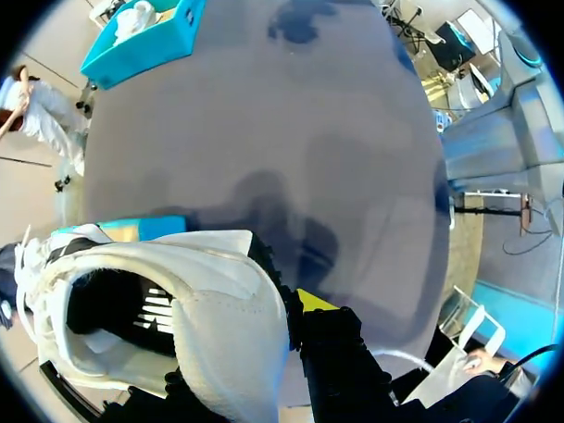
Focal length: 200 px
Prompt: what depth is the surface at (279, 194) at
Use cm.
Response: 35.3 centimetres

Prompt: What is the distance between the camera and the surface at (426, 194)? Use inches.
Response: 15.0 inches

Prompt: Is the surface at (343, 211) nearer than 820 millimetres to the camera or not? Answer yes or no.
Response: Yes

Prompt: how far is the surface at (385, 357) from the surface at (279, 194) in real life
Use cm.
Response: 54.0 centimetres

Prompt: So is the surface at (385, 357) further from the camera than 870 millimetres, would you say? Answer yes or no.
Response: No

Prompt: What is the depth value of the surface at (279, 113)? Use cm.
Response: 35.1 centimetres

